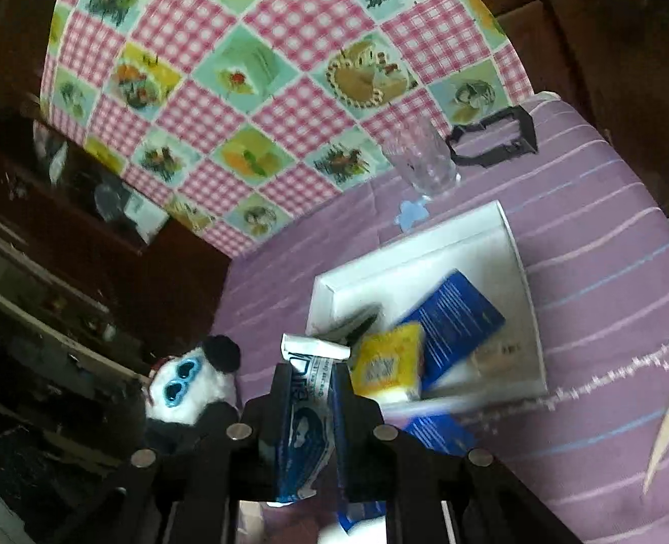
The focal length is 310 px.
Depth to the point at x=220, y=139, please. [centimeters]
Around 48 cm

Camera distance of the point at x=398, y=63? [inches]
Around 14 in

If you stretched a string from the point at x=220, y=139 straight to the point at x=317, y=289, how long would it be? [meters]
Around 0.31 m

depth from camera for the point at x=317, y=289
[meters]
Around 0.43 m

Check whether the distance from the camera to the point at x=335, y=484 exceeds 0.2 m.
Yes

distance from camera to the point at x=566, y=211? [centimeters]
Around 26 cm

